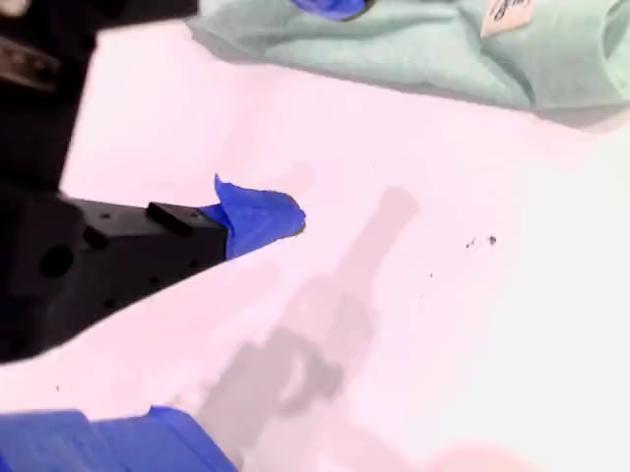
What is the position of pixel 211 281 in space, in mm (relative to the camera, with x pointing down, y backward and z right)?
(28, -202, -60)

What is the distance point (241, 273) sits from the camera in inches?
7.78

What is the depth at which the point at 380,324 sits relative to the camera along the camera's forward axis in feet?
0.543

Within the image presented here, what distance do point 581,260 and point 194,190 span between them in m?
0.182

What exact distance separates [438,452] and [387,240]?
85 mm

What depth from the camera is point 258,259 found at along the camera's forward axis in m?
0.197

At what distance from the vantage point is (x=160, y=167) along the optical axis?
0.800 feet

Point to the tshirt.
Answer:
(433, 49)

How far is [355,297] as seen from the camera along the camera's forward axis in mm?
173

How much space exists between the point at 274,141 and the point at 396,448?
0.532 ft

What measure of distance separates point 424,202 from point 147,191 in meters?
0.155

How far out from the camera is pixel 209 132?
0.243 m

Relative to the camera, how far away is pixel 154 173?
0.799 ft

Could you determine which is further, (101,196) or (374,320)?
(101,196)

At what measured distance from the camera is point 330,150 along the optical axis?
20.7cm

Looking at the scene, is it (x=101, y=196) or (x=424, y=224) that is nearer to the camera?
(x=424, y=224)

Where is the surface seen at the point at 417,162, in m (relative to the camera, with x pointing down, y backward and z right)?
(-0.032, -0.188, 0.036)
